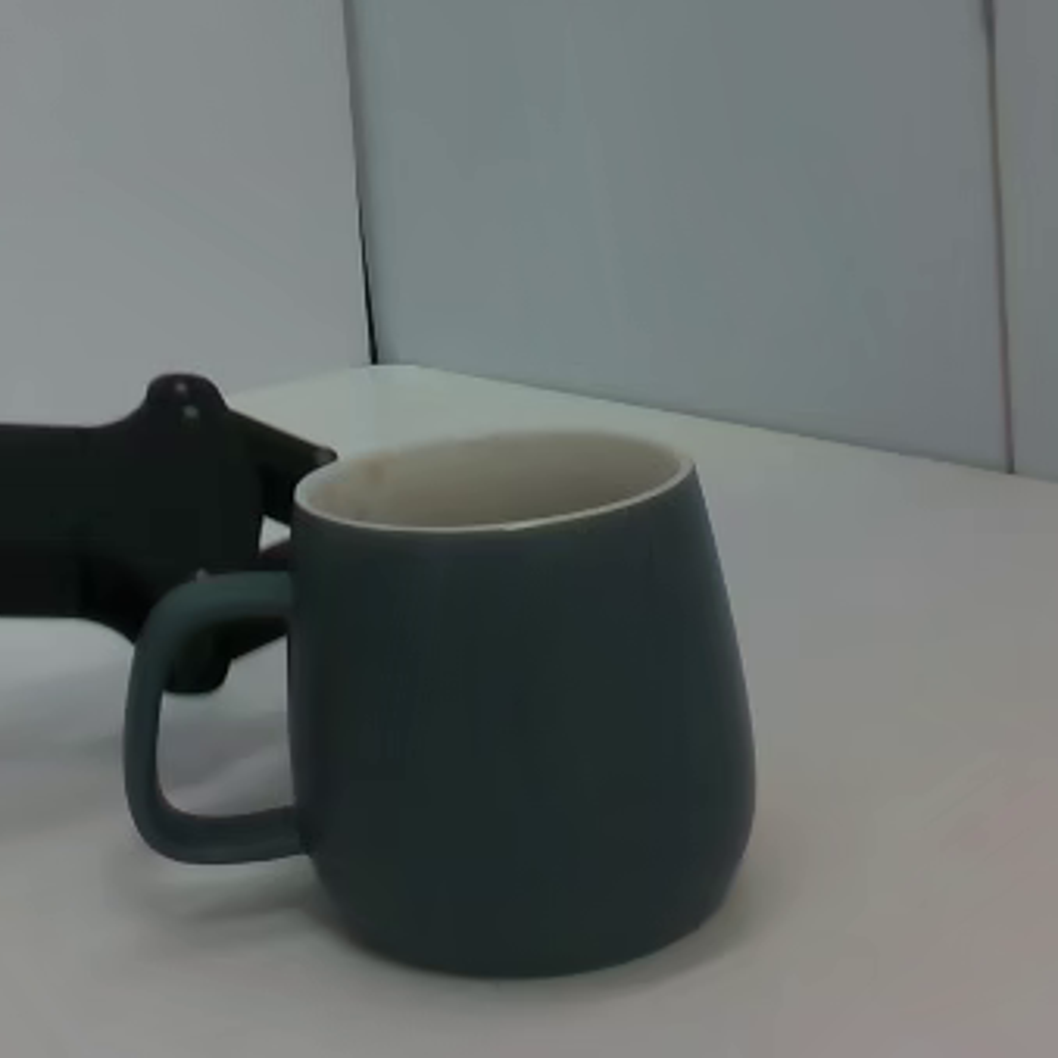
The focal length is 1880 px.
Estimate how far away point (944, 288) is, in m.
0.676
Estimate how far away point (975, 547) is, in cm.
59.4
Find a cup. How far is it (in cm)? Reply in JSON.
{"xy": [525, 706], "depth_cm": 35.7}
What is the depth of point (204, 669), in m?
0.462
